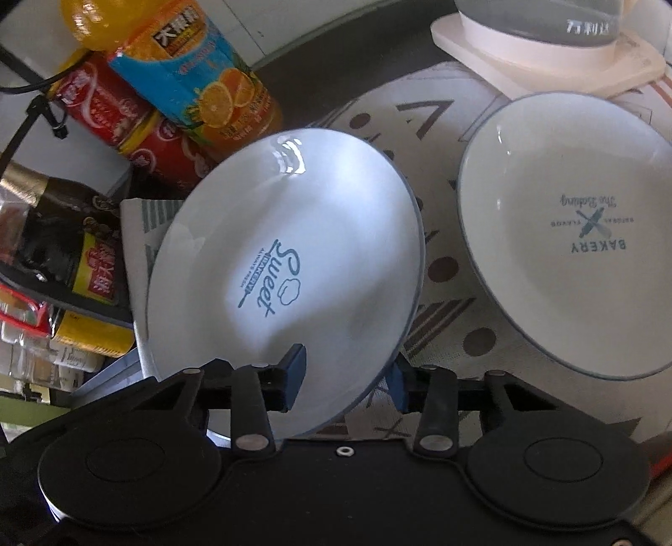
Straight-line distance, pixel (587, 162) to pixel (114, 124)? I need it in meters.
0.356 m

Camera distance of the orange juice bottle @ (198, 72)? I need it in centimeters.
16.8 cm

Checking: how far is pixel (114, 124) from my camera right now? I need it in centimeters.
18.6 cm

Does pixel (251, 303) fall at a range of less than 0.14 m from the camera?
no

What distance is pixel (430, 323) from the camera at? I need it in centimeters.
16.1 cm

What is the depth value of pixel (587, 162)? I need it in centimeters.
14.7 cm

